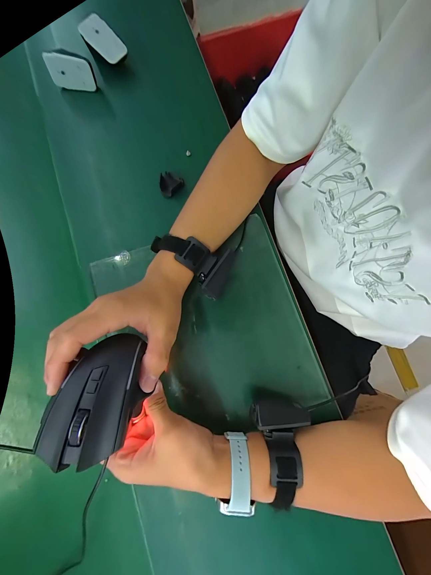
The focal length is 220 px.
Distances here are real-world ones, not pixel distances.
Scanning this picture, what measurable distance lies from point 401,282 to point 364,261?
0.059 m

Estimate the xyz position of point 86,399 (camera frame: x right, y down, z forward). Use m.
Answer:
(-0.095, 0.082, 0.163)

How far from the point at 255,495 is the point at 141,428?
0.140 meters

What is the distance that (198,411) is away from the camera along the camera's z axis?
0.311 meters

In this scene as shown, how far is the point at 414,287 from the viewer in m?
0.222

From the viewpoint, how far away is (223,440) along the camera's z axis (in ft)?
0.872

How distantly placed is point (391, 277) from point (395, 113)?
15.1cm

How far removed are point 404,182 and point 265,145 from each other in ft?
0.509

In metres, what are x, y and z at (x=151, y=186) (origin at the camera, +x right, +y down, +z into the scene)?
(-0.133, -0.211, 0.460)

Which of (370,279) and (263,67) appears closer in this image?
(370,279)

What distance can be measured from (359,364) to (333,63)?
0.489m

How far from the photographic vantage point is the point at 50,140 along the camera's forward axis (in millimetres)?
383

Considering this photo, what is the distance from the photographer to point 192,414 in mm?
309

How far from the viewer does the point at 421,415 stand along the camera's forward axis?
9.03 inches

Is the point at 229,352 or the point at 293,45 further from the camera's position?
the point at 229,352

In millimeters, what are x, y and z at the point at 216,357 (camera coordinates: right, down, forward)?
(2, 111, 351)

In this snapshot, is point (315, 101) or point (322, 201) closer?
point (315, 101)

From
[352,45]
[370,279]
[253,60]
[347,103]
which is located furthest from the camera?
[253,60]

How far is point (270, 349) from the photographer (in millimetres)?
352

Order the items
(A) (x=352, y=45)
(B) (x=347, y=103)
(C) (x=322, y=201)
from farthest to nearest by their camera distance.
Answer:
(C) (x=322, y=201)
(B) (x=347, y=103)
(A) (x=352, y=45)

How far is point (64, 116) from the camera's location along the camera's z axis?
362 millimetres

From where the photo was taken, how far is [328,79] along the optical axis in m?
0.200

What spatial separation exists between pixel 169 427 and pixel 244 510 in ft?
0.379
